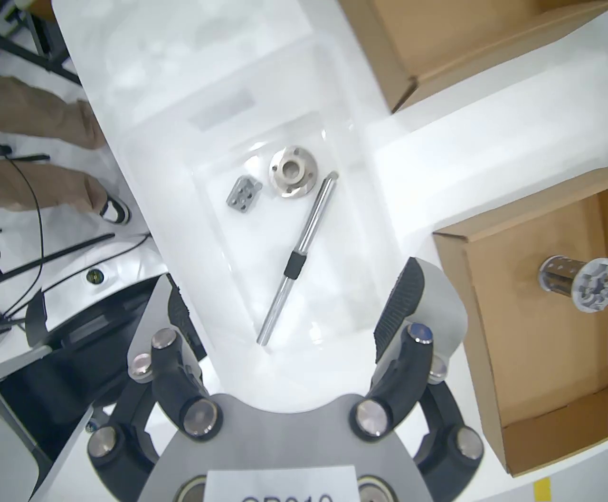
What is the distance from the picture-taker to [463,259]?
20.5cm

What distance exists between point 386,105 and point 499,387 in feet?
1.280

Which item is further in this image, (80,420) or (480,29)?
(80,420)

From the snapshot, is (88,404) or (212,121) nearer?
(212,121)

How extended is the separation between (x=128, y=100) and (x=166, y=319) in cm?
33.0

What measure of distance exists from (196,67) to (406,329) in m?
0.342

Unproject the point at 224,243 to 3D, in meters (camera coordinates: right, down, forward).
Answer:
(-0.095, -0.007, 0.298)

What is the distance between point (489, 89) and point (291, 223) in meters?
0.271

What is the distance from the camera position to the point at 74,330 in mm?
635

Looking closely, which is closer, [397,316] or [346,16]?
[397,316]

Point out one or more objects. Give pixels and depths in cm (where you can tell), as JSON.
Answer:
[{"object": "small drilled block", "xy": [243, 195], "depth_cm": 27.5}, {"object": "round flange", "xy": [290, 172], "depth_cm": 26.7}, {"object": "dark band", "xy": [294, 264]}]

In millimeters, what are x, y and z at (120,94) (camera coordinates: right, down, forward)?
(-225, -198, 273)

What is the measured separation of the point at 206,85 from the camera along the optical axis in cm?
26.1

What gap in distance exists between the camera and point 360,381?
312 millimetres

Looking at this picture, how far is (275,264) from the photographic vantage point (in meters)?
0.295

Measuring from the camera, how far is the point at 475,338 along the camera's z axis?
235 millimetres

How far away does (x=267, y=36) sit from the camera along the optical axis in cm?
24.4

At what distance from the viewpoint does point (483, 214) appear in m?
0.246
